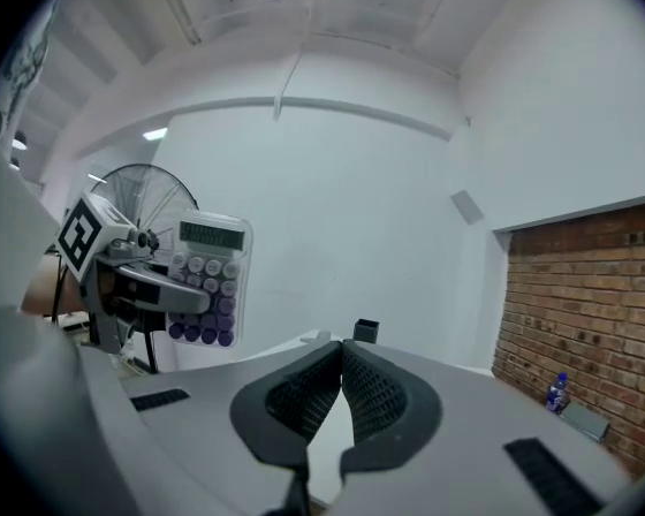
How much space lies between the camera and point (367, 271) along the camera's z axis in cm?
103.2

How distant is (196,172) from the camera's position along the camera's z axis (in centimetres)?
109.8

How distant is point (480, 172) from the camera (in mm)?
863

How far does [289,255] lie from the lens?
1.06 meters

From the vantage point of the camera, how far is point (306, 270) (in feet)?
3.44

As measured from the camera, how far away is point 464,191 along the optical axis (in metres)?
0.88

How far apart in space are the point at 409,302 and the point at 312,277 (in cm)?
63.5

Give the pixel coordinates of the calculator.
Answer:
(203,280)

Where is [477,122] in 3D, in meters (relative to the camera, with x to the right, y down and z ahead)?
(1.239, -1.110, 0.865)

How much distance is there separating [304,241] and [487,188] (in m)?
1.32

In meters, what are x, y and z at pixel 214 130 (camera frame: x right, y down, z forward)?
(-0.894, -1.012, 1.108)

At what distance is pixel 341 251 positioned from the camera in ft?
3.42

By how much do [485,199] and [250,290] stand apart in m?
1.68

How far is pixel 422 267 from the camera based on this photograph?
40.09 inches

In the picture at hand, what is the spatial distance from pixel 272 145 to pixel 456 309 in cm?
174.1
